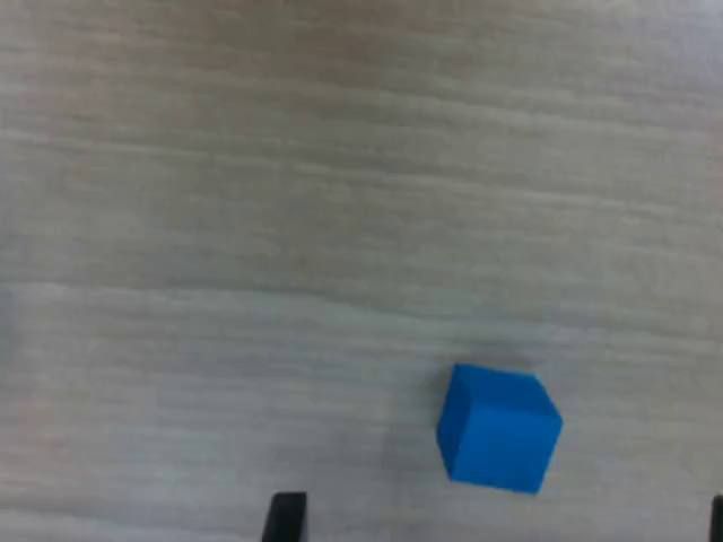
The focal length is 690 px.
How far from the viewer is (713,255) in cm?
19.9

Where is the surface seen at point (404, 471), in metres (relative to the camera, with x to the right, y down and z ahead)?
(0.014, 0.063, 0.219)

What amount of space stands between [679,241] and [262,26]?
12.8cm

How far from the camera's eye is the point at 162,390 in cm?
20.8

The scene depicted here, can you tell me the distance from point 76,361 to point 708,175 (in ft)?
0.61

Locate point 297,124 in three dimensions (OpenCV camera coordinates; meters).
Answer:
(-0.017, -0.040, 0.184)

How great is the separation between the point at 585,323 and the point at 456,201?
0.178ft

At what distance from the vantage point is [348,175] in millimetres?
188

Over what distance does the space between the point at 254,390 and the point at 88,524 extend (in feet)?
0.24

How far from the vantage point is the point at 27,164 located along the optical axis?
0.18 meters

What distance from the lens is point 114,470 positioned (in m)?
0.22

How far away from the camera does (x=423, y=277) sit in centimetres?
19.9

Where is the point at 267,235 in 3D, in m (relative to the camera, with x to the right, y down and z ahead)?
(-0.026, -0.011, 0.193)

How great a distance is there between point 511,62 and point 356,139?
45 millimetres

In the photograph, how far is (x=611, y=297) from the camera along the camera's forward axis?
20.2 centimetres

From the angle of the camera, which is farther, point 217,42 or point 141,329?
point 141,329

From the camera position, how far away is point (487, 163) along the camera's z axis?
0.618 feet

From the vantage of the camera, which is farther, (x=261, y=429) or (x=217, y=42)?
(x=261, y=429)

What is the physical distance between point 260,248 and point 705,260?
0.13 m

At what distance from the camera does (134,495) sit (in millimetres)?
220
